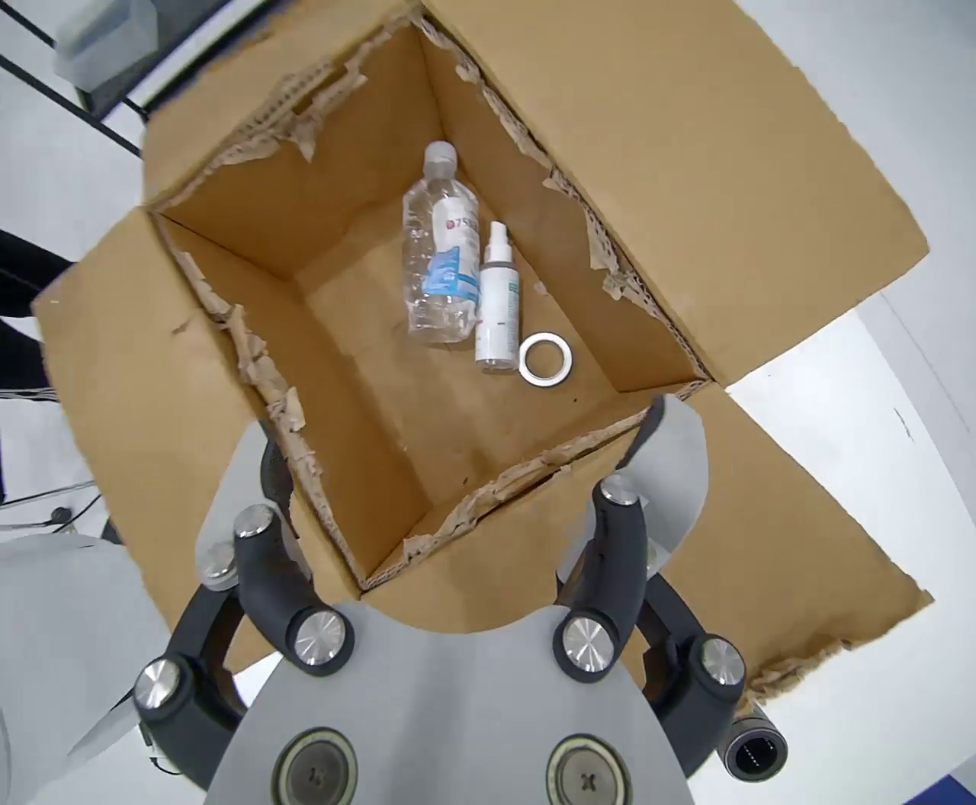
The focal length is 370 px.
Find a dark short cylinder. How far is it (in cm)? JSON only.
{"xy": [749, 746], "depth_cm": 26.5}
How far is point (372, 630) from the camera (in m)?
0.06
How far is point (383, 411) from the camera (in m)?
0.38
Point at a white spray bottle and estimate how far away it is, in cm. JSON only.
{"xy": [497, 305], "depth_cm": 32.5}
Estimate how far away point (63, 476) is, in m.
1.12
